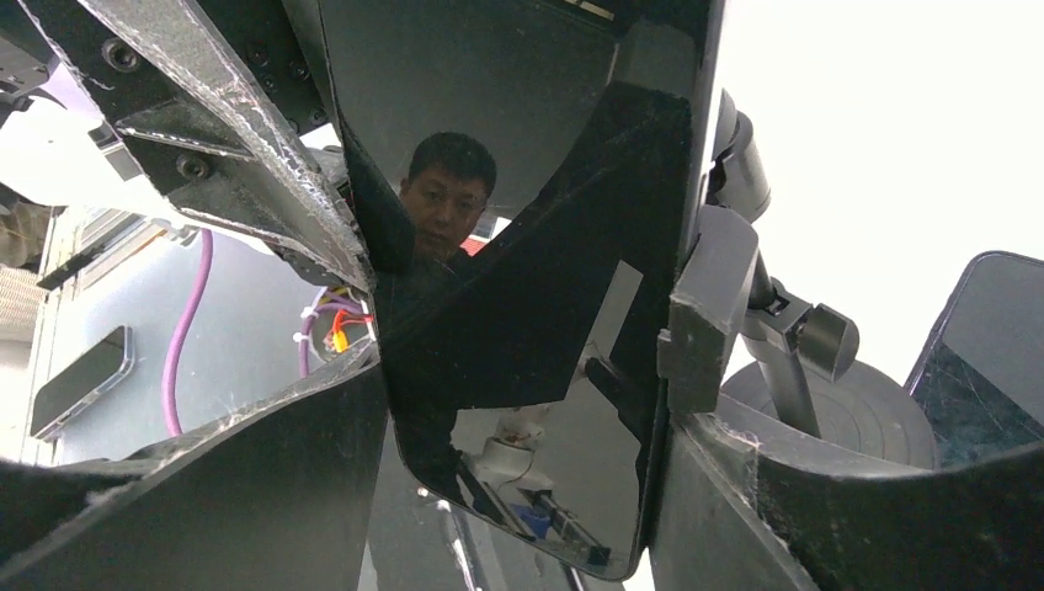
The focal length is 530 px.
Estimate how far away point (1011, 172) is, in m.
0.310
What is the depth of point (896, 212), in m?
0.328
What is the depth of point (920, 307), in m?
0.302
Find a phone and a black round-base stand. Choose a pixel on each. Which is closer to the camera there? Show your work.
Phone: at (96, 372), depth ≈ 59.8 cm
Black round-base stand: at (868, 413), depth ≈ 28.2 cm
Compare the depths: 28.2 < 59.8
Closer: black round-base stand
